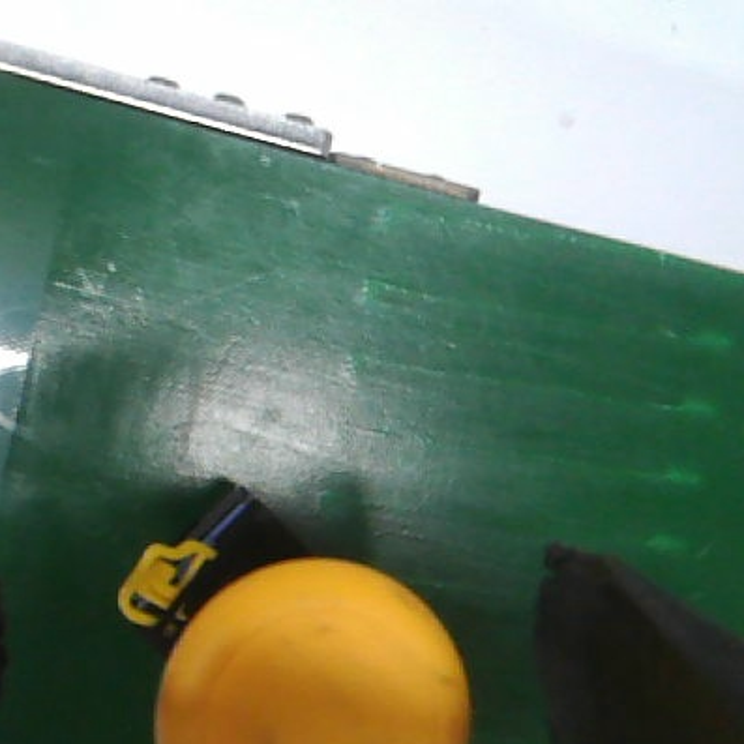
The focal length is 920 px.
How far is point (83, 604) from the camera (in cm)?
18.5
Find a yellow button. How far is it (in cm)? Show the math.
Pixel: (313, 720)
Edge pixels: (156, 720), (469, 720)
Apparent span = 469 - 156 = 313 px
True span ≈ 4.6 cm
Distance = focal length × true span / apparent span = 920 × 4.6 / 313 = 13.5 cm
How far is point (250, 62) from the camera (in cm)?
25.4
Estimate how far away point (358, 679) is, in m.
0.132
